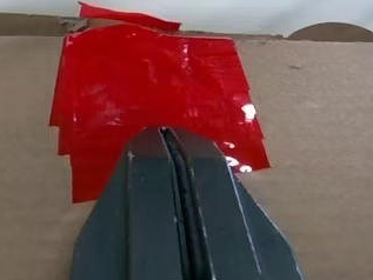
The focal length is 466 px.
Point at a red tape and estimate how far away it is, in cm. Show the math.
Position in the image: (154, 95)
Endpoints: (50, 109), (245, 74)
Size in pixels = √((245 - 50)² + (109 - 74)²) = 198 px
Physical size ≈ 5.1 cm
Distance = focal length · physical size / size in pixels = 466 · 5.1 / 198 = 12.0 cm
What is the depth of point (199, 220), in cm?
6.5
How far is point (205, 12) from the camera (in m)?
0.26
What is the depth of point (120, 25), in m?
0.13
